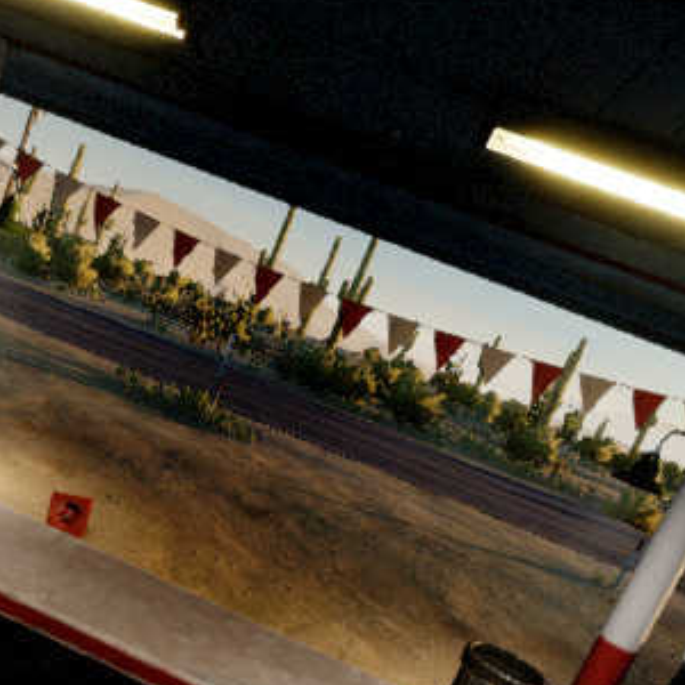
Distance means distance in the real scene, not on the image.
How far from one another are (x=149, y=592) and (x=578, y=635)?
6978 millimetres

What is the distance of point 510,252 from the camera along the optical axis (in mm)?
7839

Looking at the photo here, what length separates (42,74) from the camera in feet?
26.1

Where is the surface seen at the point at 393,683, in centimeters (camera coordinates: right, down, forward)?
(48, 336, 692)

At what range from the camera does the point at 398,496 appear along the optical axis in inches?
564

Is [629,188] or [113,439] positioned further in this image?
[113,439]

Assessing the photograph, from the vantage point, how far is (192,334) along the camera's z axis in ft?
91.5

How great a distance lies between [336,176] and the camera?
24.4 ft

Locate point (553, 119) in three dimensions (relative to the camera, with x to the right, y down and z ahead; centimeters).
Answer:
(95, -101, 382)

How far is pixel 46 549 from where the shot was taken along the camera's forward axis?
6.05m

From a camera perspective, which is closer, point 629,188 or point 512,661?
point 629,188

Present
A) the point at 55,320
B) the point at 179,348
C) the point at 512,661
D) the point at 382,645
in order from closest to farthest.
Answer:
the point at 512,661 < the point at 382,645 < the point at 55,320 < the point at 179,348

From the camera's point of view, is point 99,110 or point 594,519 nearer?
point 99,110

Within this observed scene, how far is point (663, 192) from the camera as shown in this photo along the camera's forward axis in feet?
12.6

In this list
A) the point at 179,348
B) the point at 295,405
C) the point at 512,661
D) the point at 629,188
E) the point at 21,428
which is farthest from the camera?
the point at 179,348

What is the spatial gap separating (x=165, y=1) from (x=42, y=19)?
2.34 metres

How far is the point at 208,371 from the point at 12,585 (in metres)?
16.6

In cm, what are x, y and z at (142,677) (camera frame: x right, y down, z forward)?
(-150, 251, 503)

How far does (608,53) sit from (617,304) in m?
5.10

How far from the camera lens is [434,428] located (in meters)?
27.9

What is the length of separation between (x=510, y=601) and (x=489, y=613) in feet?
3.08

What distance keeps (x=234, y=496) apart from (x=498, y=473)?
1659cm

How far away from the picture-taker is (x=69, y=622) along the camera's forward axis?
5066 mm
